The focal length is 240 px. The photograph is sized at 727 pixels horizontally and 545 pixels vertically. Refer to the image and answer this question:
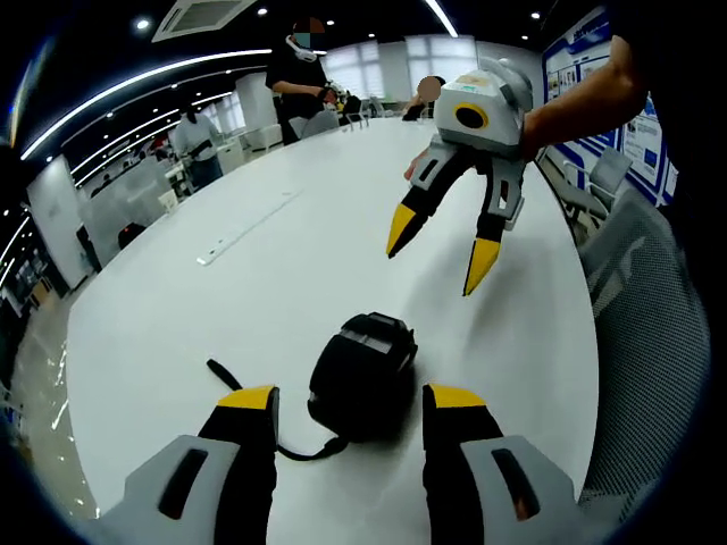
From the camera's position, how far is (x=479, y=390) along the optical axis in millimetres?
175

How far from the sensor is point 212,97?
392.1 centimetres

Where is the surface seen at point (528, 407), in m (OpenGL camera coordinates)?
(0.153, -0.116, -0.150)

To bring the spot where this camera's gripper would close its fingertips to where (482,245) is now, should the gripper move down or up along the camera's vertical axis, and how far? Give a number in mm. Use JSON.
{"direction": "up", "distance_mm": 84}

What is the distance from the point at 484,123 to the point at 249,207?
54.8cm

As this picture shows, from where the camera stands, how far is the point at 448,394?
0.304 feet

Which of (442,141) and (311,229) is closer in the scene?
(442,141)

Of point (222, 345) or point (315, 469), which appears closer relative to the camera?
point (315, 469)

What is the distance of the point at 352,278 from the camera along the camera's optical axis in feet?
0.982

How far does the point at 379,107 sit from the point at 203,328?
13.989ft

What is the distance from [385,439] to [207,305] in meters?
0.289

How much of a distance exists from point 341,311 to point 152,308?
350 millimetres

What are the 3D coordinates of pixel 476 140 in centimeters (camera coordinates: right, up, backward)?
(9.9, 11.4, -15.9)

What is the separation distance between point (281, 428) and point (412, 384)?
0.404 feet

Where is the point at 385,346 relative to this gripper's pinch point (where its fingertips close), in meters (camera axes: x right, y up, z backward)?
(0.012, 0.020, -0.013)

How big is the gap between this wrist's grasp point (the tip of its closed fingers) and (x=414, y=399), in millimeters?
92

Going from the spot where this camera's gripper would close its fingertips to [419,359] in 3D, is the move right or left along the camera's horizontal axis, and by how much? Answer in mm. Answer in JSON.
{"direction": "right", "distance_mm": 54}

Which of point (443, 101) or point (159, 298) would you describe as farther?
point (159, 298)

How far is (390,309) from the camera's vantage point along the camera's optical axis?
257 mm

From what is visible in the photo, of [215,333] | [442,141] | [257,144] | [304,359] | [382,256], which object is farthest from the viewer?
[257,144]

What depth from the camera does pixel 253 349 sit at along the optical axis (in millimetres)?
238

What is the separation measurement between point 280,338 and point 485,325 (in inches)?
8.63

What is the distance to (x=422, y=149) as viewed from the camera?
74.9cm

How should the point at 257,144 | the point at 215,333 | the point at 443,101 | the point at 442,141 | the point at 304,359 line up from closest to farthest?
the point at 443,101 < the point at 442,141 < the point at 304,359 < the point at 215,333 < the point at 257,144

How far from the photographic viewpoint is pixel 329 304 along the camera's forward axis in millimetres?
272

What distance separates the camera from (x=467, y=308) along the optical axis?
0.795 feet

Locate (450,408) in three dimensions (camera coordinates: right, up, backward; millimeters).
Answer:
(38, -54, -83)
